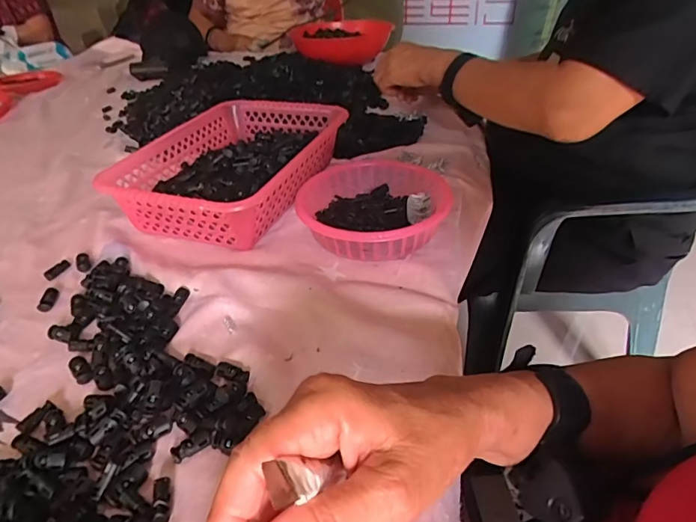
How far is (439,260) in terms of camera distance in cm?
50.3

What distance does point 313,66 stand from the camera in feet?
3.114

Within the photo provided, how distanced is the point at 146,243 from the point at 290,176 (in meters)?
0.187

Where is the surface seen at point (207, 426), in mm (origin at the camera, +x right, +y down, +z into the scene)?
(-102, 121, 347)

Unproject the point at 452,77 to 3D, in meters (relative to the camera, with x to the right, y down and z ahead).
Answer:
(0.142, -0.250, 0.647)

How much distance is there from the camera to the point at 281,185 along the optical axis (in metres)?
0.539

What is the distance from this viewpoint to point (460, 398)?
24.7 cm

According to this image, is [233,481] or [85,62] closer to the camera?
[233,481]

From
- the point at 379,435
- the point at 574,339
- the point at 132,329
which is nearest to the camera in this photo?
the point at 379,435

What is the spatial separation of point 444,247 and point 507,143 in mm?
207

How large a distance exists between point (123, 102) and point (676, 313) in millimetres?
1273

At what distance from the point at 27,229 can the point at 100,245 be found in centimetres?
11.9

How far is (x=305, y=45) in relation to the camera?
1.027 meters

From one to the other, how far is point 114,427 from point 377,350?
0.686ft

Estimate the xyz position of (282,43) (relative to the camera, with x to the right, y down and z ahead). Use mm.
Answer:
(-177, -588, 1288)

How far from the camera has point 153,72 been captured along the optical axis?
3.524 ft

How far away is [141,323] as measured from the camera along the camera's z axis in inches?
17.38

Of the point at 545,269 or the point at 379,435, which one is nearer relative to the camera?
the point at 379,435

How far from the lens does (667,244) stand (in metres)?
0.636

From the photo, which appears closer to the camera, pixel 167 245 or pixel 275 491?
pixel 275 491

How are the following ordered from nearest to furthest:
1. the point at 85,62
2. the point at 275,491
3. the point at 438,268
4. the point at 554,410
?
1. the point at 275,491
2. the point at 554,410
3. the point at 438,268
4. the point at 85,62

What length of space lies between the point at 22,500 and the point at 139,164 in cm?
39.6

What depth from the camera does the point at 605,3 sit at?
57.9cm
